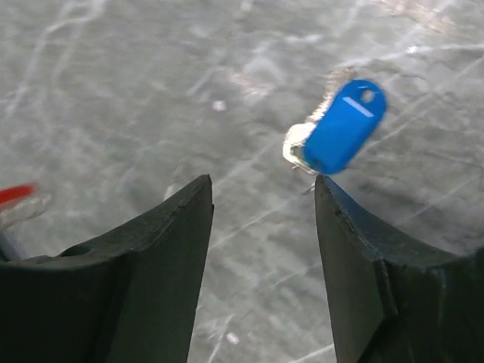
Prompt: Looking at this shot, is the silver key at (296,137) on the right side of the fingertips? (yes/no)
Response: yes

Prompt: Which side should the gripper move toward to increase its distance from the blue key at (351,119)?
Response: left

